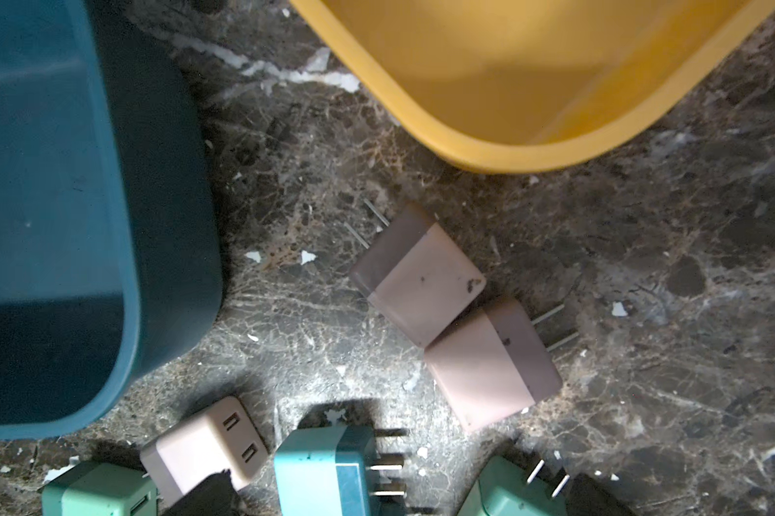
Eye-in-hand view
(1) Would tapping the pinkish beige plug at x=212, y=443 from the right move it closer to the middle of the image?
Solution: No.
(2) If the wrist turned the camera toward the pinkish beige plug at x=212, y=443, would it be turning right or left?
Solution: Left.
